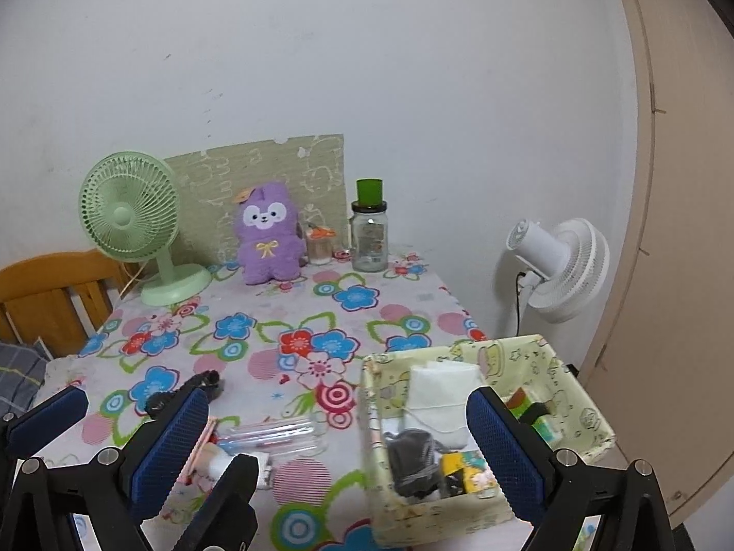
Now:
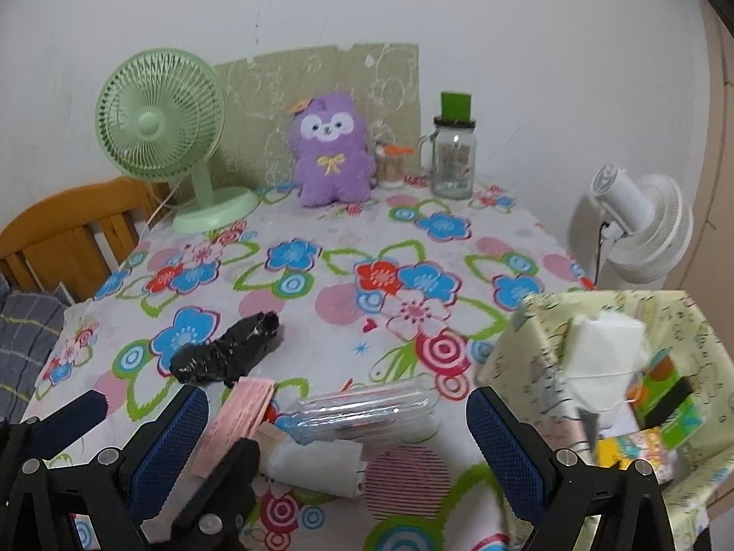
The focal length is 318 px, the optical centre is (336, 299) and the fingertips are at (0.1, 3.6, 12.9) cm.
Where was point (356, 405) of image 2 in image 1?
[267, 430]
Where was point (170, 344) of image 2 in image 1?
[143, 393]
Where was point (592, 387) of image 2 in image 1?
[432, 416]
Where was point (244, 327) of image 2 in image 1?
[196, 381]
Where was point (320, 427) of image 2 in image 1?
[243, 444]
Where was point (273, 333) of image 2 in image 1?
[215, 385]
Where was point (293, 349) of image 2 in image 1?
[230, 396]
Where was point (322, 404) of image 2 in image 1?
[246, 431]
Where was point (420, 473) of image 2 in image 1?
[311, 477]
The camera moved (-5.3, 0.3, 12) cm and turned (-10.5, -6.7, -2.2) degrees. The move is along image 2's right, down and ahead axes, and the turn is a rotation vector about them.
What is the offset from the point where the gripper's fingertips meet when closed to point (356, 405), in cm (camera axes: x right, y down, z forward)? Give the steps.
Match in image 1: (267, 430)
Lens distortion: too large to triangulate
Depth by eye ≈ 21.5 cm
Right of the camera ≈ 1.4 cm
Down from the camera ≈ 7.5 cm
Offset = (right, down, depth) - fingertips = (1.4, 7.5, 21.5) - (0.1, 3.6, 12.9) = (1.3, 3.9, 8.6) cm
Between the fingers? no
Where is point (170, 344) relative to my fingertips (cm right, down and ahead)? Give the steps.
Match in image 1: (143, 393)
Lens distortion: too large to triangulate
Depth by eye ≈ 30.3 cm
Right of the camera ≈ -17.6 cm
Down from the camera ≈ 4.8 cm
Offset = (right, down, depth) - fingertips = (-17.6, 4.8, 30.3) - (0.1, 3.6, 12.9) = (-17.7, 1.2, 17.4) cm
Between the fingers? no
